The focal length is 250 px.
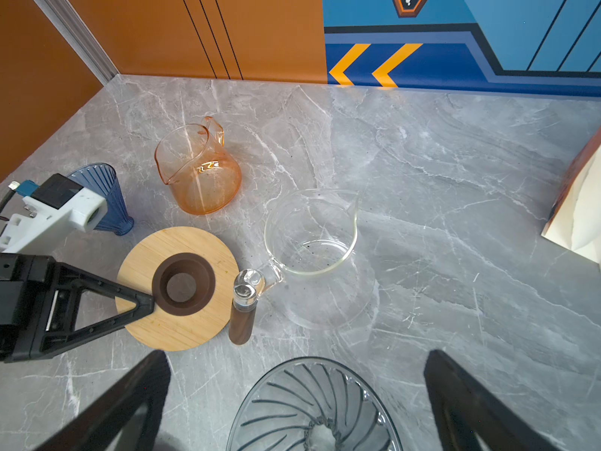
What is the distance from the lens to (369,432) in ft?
0.549

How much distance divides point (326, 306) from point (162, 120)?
0.478 m

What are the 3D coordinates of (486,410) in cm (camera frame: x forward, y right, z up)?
(6.9, 5.0, -4.6)

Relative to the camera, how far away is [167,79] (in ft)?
1.932

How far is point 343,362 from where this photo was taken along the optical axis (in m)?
0.253

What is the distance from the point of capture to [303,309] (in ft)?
0.930

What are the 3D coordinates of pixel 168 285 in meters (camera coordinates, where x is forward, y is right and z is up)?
(0.286, -0.148, -0.063)

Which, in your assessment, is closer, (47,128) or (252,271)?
(252,271)

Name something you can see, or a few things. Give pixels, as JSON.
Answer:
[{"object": "grey ribbed dripper", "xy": [313, 406]}]

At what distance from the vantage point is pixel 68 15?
1.872 feet

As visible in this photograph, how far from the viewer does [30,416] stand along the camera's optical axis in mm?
278

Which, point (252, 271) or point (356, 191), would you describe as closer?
point (252, 271)

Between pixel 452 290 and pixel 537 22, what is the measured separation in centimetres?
37.2

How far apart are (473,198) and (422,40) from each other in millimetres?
263

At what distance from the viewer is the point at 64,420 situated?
0.270m

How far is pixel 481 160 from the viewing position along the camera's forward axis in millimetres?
339

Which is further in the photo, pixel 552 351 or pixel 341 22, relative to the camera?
pixel 341 22

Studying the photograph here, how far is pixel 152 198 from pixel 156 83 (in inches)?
13.51
